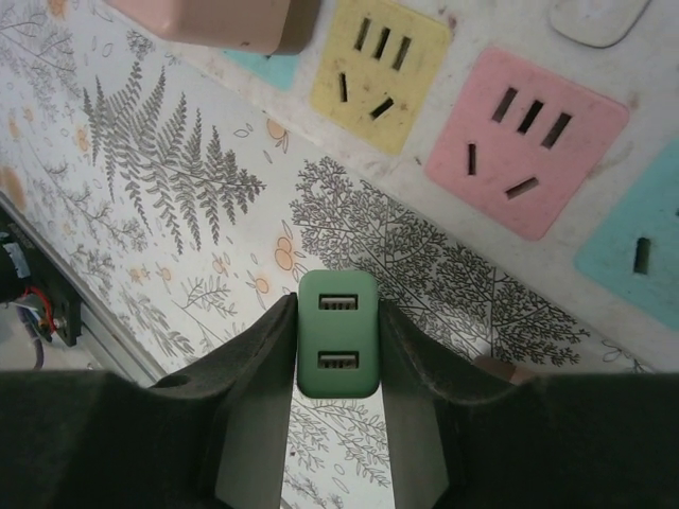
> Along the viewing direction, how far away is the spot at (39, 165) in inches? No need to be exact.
13 inches
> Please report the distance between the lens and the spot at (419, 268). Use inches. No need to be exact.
6 inches
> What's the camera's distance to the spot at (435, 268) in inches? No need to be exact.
6 inches
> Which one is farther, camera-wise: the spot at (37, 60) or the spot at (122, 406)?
The spot at (37, 60)
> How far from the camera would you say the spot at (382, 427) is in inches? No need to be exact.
8 inches
